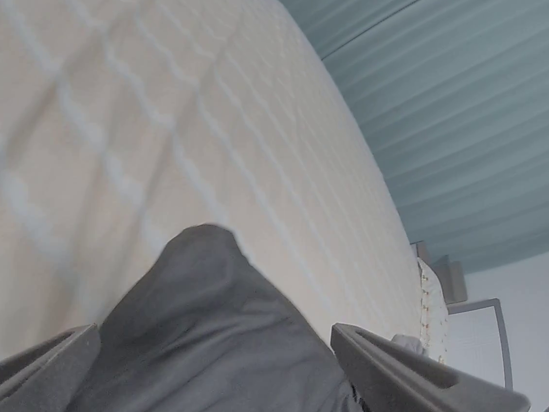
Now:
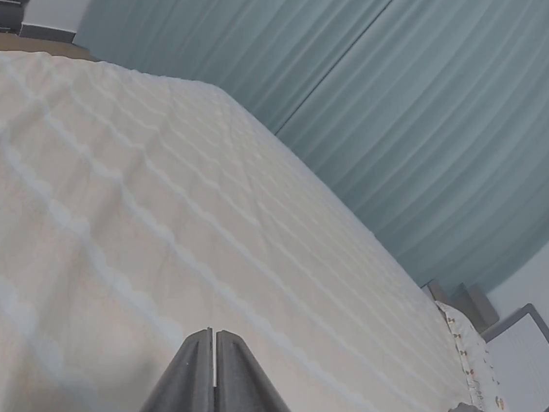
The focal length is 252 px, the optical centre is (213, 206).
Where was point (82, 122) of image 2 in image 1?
[183, 12]
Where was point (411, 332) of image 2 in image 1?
[388, 259]
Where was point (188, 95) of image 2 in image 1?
[254, 4]
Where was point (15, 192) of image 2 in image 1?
[150, 51]
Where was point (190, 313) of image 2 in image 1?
[248, 155]
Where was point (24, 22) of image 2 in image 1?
out of view
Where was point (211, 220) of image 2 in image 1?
[265, 107]
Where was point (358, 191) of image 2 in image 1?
[383, 135]
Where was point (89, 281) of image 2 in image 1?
[197, 116]
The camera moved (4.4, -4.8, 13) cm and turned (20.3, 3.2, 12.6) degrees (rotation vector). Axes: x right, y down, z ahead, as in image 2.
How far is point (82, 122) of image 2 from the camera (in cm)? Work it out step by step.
In image 1: (183, 12)
Lens distortion: too large to triangulate
Depth ≈ 29.3 cm
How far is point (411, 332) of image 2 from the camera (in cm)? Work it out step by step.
In image 1: (388, 259)
Lens distortion: too large to triangulate
Depth ≈ 50.9 cm
